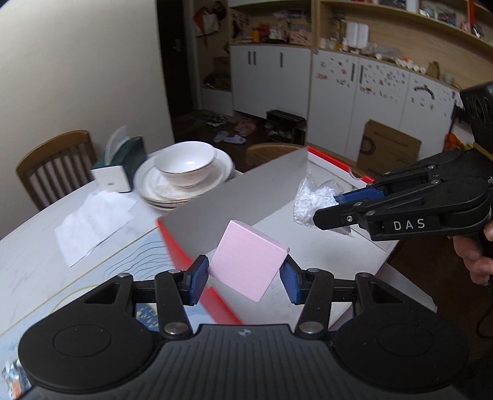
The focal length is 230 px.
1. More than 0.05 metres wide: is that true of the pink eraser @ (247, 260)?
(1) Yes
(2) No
(2)
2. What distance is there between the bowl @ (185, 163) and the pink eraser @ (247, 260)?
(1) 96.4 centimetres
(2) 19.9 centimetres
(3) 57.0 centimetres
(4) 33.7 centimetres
(4)
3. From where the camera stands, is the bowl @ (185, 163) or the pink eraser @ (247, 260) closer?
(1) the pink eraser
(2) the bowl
(1)
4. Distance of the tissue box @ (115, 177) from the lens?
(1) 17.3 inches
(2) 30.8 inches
(1)
